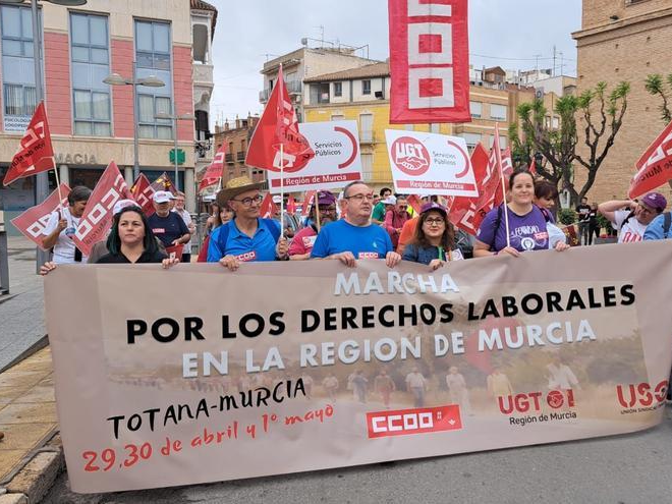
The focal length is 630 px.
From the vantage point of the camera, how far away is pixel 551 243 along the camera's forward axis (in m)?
5.12

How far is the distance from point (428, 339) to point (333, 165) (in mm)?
2869

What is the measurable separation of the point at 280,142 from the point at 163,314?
2.22 meters

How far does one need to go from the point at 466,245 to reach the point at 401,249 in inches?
26.3

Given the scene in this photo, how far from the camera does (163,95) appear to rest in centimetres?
3247

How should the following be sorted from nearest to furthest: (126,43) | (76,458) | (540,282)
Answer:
(76,458)
(540,282)
(126,43)

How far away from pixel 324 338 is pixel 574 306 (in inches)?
71.3

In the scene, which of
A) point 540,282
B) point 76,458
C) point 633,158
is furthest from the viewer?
point 633,158

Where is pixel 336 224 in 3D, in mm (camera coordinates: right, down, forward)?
(7, -208, 4823)

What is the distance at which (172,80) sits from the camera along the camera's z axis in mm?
32361

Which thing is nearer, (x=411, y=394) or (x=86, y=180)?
(x=411, y=394)

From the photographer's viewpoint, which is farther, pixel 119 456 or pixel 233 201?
pixel 233 201

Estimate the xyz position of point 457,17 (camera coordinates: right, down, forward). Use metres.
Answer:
(1.19, -2.30, 6.15)

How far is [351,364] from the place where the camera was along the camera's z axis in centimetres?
415

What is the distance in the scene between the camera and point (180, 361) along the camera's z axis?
395 centimetres

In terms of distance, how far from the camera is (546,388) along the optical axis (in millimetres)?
4311

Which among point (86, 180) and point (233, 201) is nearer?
point (233, 201)

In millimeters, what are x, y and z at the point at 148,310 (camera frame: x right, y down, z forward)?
(-1144, 355, 3963)

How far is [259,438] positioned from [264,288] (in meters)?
0.93

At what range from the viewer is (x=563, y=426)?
14.1 feet

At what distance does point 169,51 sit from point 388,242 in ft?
99.9

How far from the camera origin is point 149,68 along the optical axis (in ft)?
106

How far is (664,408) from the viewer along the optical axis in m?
4.82
